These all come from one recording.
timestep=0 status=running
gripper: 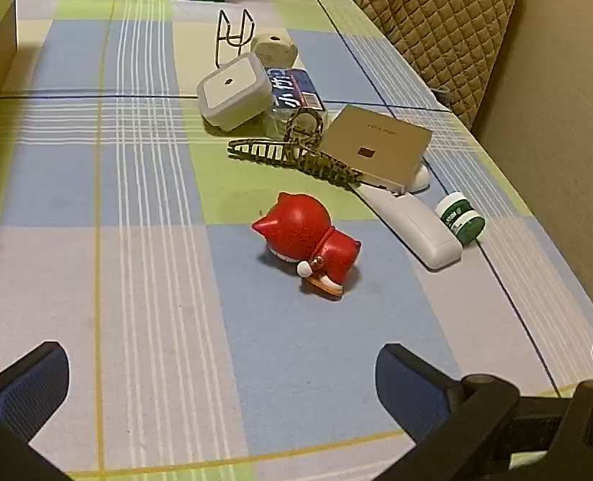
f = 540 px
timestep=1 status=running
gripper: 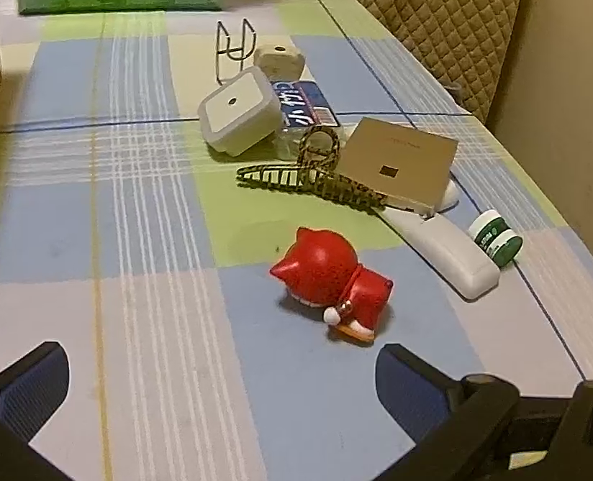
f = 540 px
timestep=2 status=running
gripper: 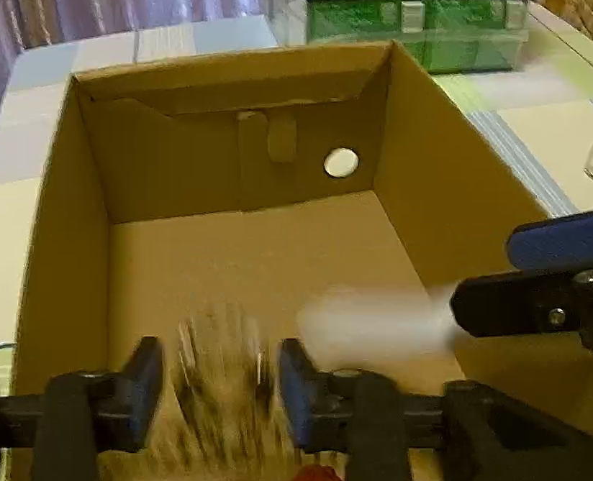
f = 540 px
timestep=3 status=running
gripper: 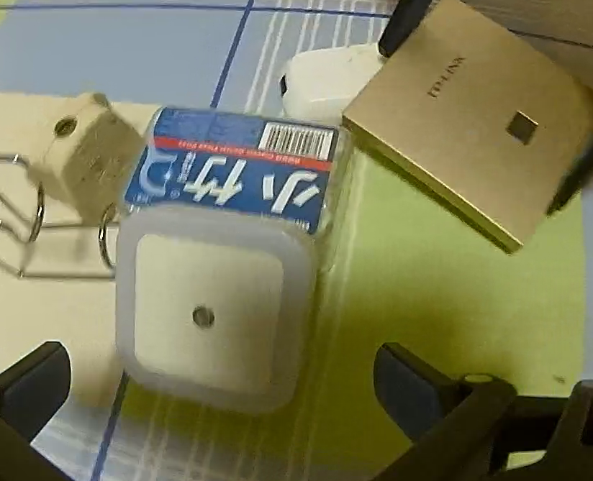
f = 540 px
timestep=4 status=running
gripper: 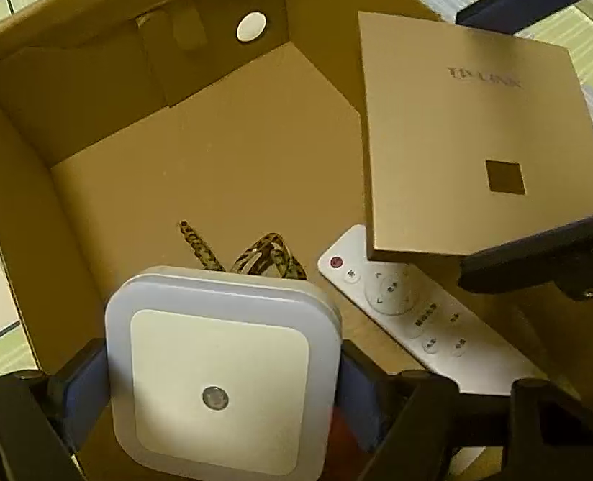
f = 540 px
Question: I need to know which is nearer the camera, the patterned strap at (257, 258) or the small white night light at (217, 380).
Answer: the small white night light

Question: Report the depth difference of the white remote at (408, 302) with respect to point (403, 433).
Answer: 0.212 m

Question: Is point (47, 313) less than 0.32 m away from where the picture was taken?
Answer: yes

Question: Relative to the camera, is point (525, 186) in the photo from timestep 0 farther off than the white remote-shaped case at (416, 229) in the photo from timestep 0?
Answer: yes

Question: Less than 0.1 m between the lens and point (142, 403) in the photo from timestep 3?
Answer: no

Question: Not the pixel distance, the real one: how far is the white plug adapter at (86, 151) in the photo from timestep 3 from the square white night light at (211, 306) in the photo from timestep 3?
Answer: 0.082 m

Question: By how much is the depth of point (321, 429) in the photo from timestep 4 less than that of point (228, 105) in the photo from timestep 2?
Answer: 0.200 m

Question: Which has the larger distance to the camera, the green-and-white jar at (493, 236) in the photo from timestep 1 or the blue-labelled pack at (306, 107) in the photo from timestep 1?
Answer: the blue-labelled pack

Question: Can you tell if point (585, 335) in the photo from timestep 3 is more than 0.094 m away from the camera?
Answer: yes

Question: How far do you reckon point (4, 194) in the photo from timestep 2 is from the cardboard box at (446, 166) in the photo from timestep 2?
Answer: 0.349 m

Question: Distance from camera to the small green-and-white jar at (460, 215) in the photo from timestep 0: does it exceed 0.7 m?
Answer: no

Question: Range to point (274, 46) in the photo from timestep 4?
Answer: 0.384 m

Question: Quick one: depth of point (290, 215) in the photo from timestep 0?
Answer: 0.345 m

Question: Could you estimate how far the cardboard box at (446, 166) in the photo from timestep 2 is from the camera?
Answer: 0.298 m

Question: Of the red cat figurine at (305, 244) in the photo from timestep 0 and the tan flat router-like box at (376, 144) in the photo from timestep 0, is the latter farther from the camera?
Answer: yes

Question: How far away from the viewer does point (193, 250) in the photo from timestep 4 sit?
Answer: 0.323 m

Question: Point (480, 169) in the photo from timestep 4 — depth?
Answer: 0.152 m

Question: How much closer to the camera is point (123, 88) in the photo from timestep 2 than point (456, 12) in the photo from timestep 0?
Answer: 0.632 m

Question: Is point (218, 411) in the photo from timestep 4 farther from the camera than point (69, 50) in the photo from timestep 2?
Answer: no

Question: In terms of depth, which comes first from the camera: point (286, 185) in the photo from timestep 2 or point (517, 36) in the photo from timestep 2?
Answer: point (286, 185) in the photo from timestep 2

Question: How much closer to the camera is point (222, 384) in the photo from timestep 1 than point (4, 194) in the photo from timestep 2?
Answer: 0.128 m

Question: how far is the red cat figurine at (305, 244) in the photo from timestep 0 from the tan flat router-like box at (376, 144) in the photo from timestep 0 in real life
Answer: 0.153 m

